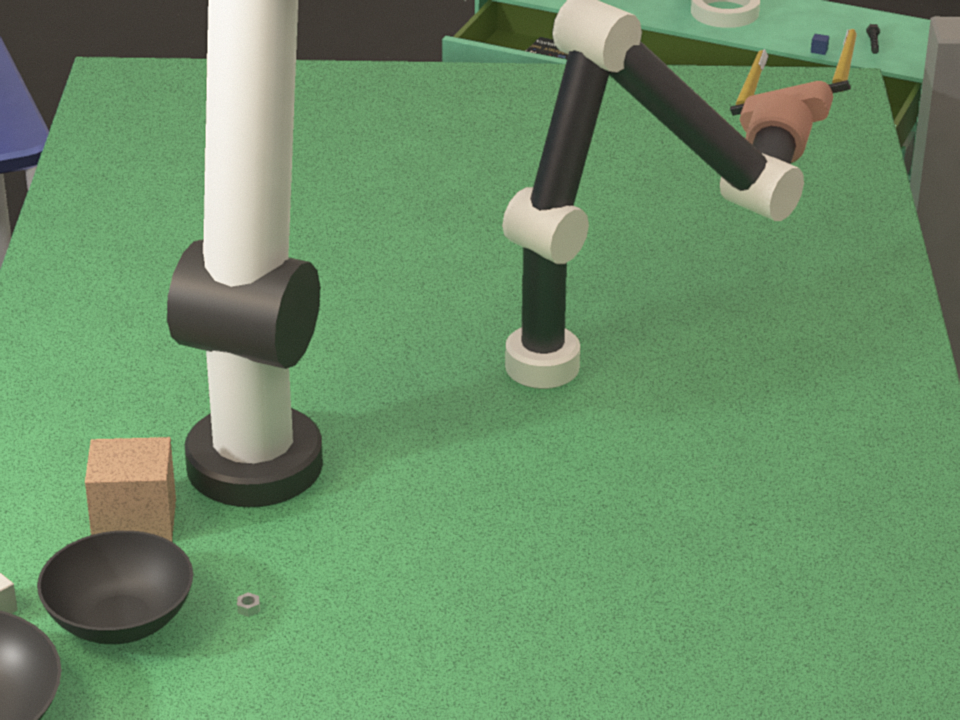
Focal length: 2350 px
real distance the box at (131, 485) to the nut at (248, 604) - 0.5 ft
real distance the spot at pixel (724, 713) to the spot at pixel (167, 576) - 1.7 ft
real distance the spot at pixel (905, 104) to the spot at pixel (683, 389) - 3.9 ft
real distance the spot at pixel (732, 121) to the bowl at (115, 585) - 3.6 ft
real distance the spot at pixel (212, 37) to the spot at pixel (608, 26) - 1.3 ft
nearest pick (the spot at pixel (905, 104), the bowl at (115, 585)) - the bowl at (115, 585)
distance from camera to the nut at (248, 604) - 6.9 ft
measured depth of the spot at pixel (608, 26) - 7.3 ft
